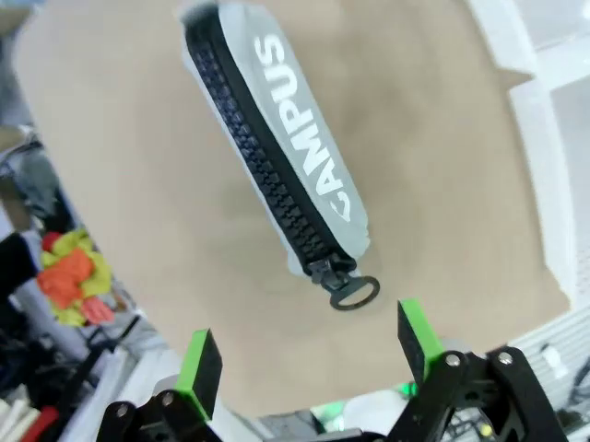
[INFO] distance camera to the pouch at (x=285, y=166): 7 inches.
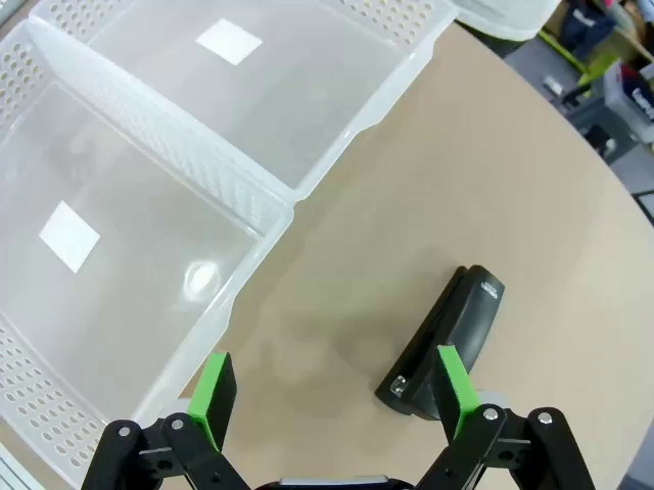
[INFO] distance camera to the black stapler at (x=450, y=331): 9 inches.
